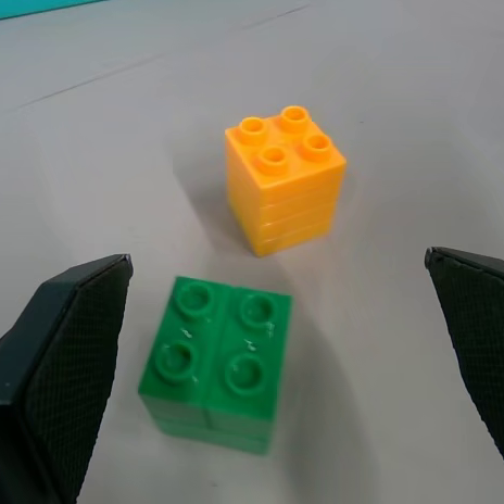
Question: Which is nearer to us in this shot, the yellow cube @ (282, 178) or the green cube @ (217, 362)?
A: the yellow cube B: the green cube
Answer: B

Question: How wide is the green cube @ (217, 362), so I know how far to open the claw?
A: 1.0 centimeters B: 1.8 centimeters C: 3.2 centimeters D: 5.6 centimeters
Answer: C

